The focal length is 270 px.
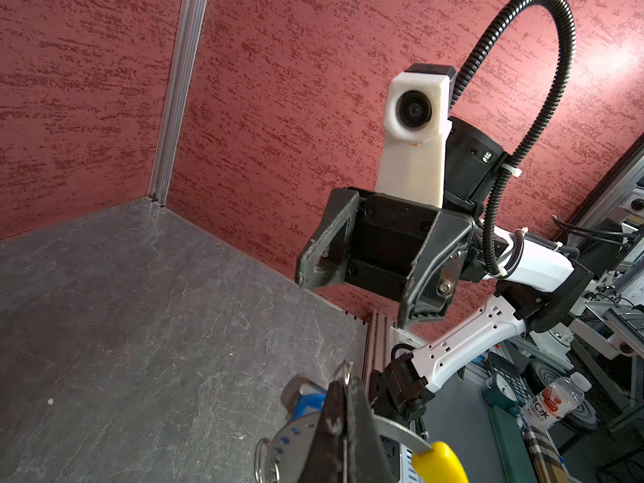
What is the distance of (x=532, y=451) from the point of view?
0.606m

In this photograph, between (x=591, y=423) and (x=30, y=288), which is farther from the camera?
(x=591, y=423)

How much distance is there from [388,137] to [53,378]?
1.710ft

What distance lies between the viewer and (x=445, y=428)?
0.596 m

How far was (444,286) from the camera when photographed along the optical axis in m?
0.173

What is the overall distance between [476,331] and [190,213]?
818 mm

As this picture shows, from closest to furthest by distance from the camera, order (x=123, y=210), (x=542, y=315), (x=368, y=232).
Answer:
(x=368, y=232), (x=542, y=315), (x=123, y=210)

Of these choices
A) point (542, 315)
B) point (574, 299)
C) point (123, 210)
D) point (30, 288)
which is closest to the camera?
point (574, 299)

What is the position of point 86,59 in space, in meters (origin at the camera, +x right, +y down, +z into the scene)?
(-0.415, -0.302, 0.519)

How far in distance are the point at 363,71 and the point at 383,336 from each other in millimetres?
631

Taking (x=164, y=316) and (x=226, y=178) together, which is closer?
(x=164, y=316)

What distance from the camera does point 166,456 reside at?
0.382 metres

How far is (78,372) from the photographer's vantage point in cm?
41.8

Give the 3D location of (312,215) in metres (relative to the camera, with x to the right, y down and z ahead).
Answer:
(-0.024, -0.068, 0.773)

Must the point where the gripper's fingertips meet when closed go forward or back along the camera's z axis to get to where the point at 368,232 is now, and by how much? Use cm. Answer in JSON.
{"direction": "forward", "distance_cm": 10.7}

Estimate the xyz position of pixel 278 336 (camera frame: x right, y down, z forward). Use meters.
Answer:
(-0.092, 0.195, 0.610)

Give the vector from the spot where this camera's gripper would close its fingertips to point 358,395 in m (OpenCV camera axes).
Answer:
(0.004, -0.006, -0.011)

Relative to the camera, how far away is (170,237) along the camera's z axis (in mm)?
715

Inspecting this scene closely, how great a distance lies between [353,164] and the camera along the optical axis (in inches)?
27.26

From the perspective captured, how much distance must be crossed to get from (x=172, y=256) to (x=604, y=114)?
1001mm

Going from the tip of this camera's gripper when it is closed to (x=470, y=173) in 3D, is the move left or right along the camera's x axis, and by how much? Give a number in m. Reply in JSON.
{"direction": "right", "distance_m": 0.126}

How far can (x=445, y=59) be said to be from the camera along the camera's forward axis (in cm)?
56.4

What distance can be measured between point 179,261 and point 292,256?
29.8 centimetres

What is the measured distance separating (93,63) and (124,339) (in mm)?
467

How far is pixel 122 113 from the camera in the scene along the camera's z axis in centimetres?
63.6

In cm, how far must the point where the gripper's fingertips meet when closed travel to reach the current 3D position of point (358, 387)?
1.1

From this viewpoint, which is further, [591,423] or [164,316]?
[591,423]
